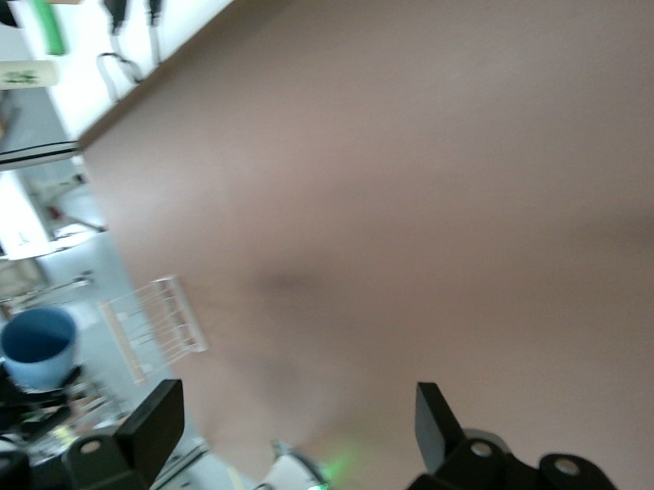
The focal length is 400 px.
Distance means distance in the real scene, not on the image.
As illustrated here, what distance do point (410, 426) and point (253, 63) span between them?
63.0 cm

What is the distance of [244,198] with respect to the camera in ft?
2.403

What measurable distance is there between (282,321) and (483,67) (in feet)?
1.910

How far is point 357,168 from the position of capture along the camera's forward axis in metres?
0.534

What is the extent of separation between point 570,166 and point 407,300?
0.272 meters

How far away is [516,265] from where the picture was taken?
436 millimetres

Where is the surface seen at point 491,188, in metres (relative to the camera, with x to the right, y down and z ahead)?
(0.174, -0.063, 0.424)

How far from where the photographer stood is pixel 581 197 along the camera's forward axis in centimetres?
37.0

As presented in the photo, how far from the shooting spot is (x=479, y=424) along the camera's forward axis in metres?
0.555

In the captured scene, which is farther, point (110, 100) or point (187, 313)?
point (187, 313)

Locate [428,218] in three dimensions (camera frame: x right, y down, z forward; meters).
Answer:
(0.122, -0.034, 0.489)

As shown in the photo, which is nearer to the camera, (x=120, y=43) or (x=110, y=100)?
(x=120, y=43)

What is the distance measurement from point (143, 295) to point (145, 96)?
68.3 cm

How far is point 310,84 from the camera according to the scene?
1.753 feet

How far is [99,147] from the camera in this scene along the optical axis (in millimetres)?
1110

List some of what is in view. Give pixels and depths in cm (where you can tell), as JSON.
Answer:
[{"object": "rack", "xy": [154, 327], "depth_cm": 130.7}, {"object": "cup", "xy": [40, 347]}]

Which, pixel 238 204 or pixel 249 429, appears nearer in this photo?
pixel 238 204

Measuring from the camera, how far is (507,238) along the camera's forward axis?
432 mm
